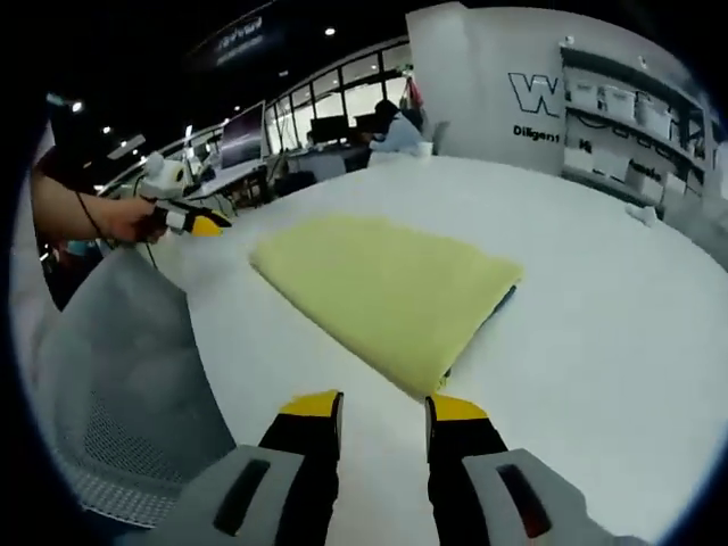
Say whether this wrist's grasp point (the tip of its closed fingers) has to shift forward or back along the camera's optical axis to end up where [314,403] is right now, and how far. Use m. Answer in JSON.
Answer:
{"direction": "back", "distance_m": 0.038}

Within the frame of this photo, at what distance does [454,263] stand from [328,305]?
16.2 centimetres

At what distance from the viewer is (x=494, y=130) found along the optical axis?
1971mm

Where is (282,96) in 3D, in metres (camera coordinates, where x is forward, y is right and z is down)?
(4.436, -2.424, -4.858)

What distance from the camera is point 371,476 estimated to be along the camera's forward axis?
4.79 inches

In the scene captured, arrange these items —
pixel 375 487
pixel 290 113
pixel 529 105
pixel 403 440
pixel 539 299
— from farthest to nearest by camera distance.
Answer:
pixel 290 113
pixel 529 105
pixel 539 299
pixel 403 440
pixel 375 487

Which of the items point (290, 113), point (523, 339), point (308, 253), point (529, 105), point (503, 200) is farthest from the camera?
point (290, 113)

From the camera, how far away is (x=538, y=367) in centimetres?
16.4

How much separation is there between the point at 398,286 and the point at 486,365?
13.4 cm

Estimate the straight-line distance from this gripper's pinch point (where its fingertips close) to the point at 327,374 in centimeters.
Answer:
8.8

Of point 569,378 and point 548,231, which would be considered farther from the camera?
point 548,231

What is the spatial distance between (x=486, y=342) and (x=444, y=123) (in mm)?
2364

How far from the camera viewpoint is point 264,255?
1.269 ft

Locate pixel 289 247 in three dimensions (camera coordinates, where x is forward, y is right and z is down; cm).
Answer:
(39.4, -15.1, -6.4)

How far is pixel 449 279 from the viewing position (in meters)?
0.269

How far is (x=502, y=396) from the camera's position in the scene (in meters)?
0.154

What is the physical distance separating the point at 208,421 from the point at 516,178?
95.6 centimetres

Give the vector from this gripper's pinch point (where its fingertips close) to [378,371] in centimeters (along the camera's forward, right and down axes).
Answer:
(6.3, -1.0, 1.6)

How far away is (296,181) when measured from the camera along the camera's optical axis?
8.334ft

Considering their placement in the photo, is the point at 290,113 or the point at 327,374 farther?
the point at 290,113

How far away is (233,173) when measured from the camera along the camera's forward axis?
69.7 cm

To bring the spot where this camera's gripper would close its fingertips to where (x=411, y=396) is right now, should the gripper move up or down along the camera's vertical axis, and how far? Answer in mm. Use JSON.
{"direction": "down", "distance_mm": 30}

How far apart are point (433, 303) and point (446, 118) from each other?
2.735 metres

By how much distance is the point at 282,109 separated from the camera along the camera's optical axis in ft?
15.538

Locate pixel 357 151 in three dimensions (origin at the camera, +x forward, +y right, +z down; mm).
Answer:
(2149, -191, -1329)

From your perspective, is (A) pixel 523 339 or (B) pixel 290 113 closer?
(A) pixel 523 339

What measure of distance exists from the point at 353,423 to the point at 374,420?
1.6 centimetres
